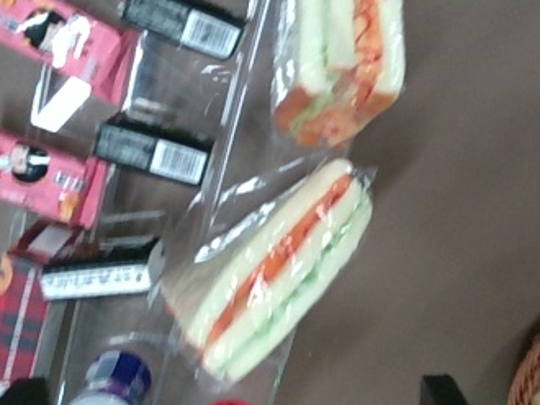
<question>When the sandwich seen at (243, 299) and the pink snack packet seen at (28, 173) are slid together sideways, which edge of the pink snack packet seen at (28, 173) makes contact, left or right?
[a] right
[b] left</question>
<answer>a</answer>
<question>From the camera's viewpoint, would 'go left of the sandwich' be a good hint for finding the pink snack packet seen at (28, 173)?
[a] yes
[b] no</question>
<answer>a</answer>
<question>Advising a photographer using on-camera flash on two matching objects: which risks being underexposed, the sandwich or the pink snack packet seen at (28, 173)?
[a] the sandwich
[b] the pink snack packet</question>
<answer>b</answer>
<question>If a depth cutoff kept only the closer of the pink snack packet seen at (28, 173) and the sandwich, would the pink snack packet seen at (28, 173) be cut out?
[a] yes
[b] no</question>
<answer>a</answer>
